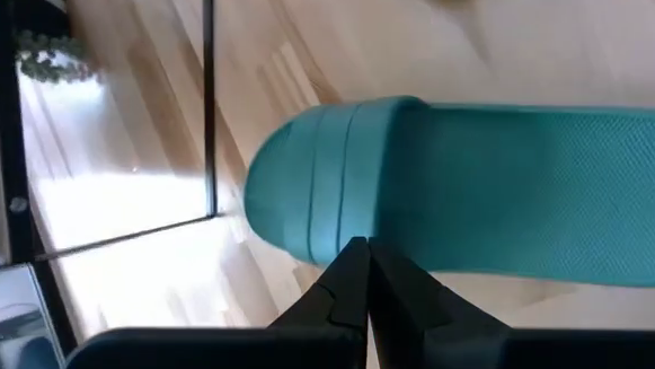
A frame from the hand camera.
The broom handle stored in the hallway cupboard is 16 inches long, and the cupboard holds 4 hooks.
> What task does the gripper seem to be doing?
Picking up a sandal
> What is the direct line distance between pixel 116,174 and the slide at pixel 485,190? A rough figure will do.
Somewhere around 39 centimeters.
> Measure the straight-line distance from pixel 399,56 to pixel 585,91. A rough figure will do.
Around 10 centimeters.
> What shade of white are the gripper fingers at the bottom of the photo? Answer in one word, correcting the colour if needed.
Black
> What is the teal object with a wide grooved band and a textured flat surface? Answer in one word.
Sandal
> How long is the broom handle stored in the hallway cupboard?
The broom handle is 16 inches long.
